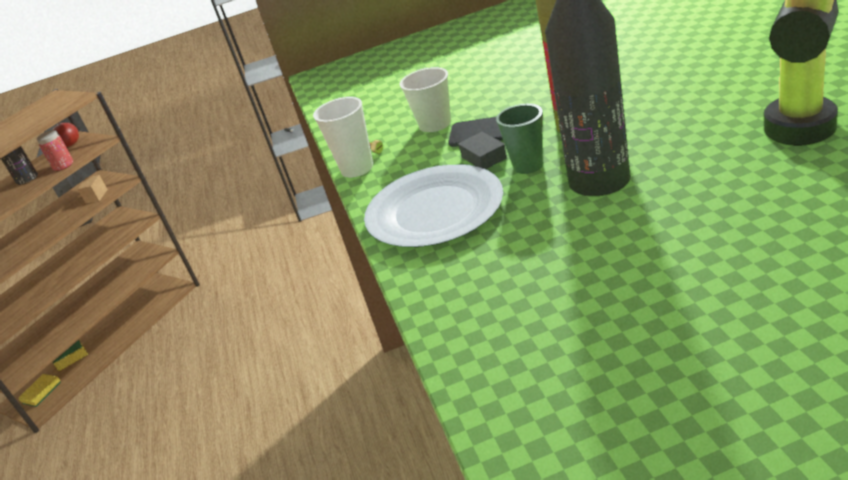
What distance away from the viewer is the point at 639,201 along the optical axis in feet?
3.454

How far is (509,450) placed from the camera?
2.527 ft

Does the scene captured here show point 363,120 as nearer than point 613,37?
No

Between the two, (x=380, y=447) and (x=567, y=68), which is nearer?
(x=567, y=68)

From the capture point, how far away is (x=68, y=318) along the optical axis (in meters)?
2.458

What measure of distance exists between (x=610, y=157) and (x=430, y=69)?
0.436 m

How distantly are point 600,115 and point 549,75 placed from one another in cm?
21.1

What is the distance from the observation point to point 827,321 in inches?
31.78

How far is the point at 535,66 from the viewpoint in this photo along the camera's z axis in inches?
58.15

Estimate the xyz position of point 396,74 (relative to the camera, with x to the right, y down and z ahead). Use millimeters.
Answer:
(-57, -340, 1605)

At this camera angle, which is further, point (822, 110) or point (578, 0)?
point (822, 110)

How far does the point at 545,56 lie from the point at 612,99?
0.212 m

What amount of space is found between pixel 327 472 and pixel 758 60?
1330mm

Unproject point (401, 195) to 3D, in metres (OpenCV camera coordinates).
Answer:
(-0.034, -0.068, 1.196)

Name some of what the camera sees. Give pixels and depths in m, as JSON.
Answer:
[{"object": "block", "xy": [482, 150], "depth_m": 1.211}, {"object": "cup", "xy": [428, 99], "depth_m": 1.314}]

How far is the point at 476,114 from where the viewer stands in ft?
4.508

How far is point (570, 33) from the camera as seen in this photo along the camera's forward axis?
0.957 meters

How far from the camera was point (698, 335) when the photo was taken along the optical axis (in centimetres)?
83.4
